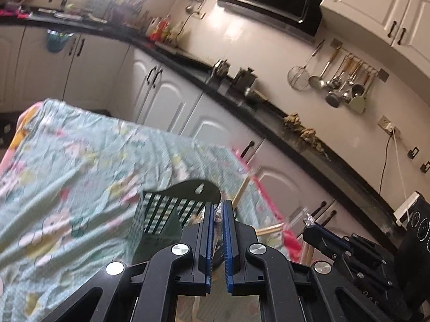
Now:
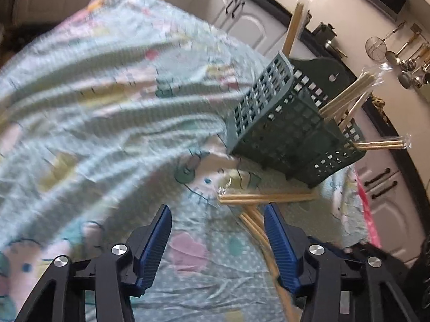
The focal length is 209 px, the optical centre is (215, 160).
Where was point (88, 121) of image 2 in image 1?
[35, 270]
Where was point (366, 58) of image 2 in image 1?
[290, 91]
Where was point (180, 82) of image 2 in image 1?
[87, 218]
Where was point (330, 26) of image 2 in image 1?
[249, 69]
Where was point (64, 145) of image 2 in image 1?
[28, 288]
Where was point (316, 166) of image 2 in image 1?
hidden
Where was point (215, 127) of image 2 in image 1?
[117, 249]
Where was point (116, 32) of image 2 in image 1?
[36, 174]
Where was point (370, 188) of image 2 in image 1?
hidden
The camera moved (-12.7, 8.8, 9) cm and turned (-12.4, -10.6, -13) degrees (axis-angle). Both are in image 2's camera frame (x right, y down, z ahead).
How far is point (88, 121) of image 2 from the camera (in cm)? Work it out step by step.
Match in image 1: (35, 270)
Lens distortion: too large to triangulate
Depth by eye ≈ 16.2 cm
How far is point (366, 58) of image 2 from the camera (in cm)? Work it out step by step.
Match in image 1: (290, 91)
Lens distortion: too large to triangulate
Depth by eye ≈ 93.3 cm
